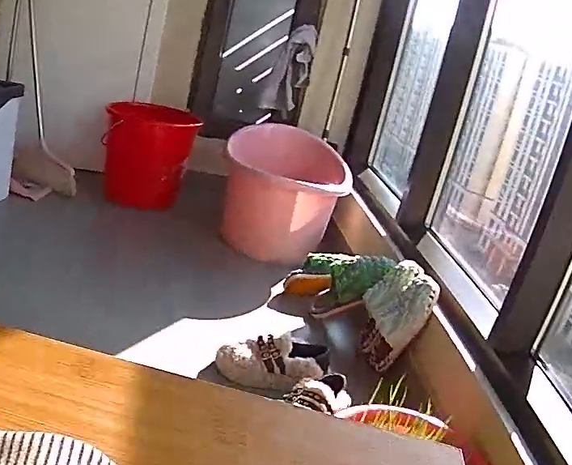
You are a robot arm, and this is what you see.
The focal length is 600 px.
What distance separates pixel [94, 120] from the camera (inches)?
84.8 in
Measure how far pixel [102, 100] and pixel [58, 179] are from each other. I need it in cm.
37.1 cm
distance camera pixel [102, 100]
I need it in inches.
84.7 in
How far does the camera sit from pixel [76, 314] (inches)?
52.9 in
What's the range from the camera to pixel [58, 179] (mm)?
1976 mm
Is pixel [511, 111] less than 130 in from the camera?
yes
